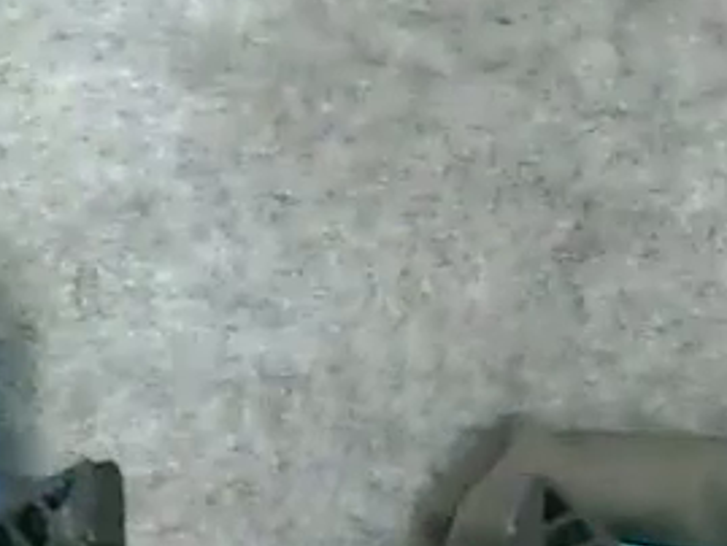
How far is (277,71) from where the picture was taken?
7.85 inches

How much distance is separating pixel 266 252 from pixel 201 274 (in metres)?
0.01

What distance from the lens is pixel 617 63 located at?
0.686 feet

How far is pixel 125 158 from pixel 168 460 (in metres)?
0.05

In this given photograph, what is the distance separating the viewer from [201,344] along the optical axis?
0.20 metres

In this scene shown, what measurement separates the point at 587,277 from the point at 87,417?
0.09 meters

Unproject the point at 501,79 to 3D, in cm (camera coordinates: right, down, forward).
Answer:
(2.2, -3.2, 20.6)

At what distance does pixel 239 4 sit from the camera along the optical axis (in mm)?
198

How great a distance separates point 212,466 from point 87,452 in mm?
21

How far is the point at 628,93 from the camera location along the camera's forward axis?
0.687 ft

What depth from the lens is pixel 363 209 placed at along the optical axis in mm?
202

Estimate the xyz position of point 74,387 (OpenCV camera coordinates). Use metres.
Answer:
(-0.047, 0.019, 0.195)

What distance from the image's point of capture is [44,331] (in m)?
0.19

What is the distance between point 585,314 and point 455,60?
0.05 metres

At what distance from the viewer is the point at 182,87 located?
19.7 centimetres

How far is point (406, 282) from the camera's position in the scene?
204mm

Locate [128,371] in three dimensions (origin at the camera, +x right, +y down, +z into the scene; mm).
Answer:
(-38, 16, 196)

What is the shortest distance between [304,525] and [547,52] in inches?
3.45
